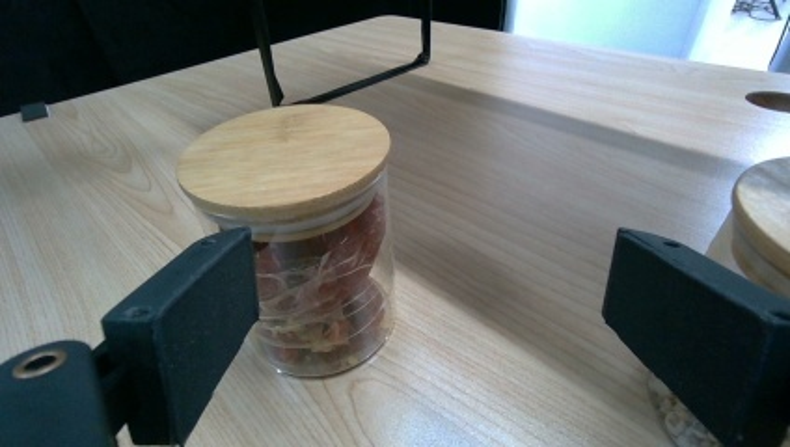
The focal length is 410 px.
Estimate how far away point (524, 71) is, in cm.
42.6
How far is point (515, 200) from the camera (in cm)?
24.6
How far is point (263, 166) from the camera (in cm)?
12.1
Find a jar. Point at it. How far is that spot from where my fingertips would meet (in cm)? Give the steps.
Where the fingertips would meet: pixel (425, 254), depth ≈ 11.2 cm
Jar: pixel (284, 170), depth ≈ 11.9 cm
Forward = object depth − fingertip depth = 11.9 − 11.2 = 0.7 cm
Right of the fingertips ≈ -4.1 cm
Down from the fingertips ≈ -2.4 cm
Distance = √(forward² + right² + down²) = √(0.7² + (-4.1)² + (-2.4)²) = 4.8 cm
